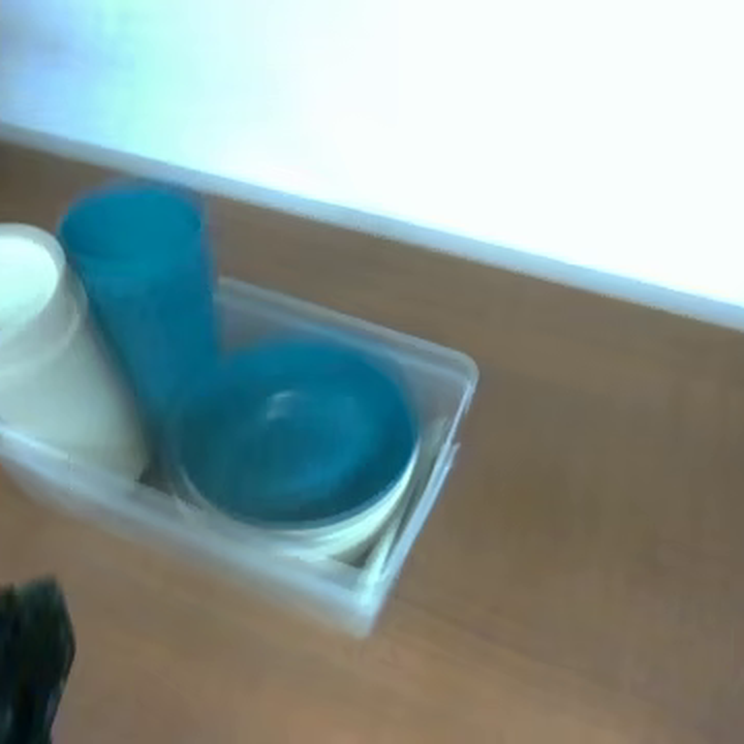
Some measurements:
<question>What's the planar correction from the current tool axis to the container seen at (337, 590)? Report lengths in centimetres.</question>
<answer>3.2 cm to the left / 19.7 cm down</answer>
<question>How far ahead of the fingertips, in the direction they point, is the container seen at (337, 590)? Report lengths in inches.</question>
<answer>8.6 in</answer>
